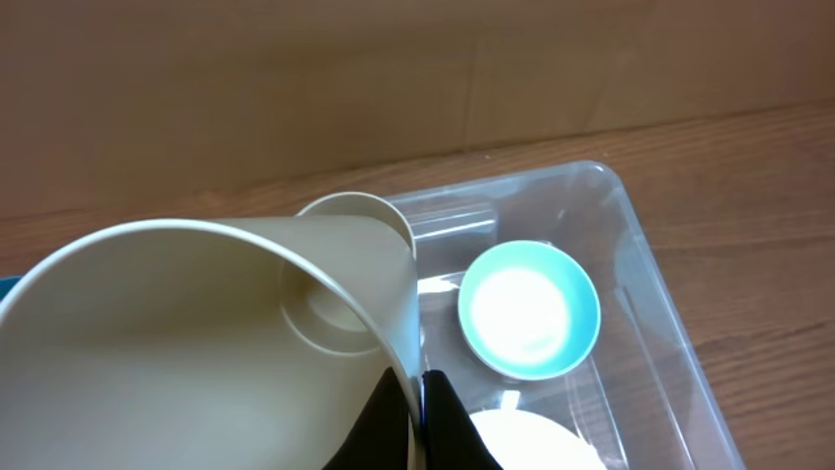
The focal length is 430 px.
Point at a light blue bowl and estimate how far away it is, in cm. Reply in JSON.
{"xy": [529, 304], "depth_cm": 40.9}
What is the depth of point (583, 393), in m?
0.40
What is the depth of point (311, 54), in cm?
33.9
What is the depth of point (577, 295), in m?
0.39
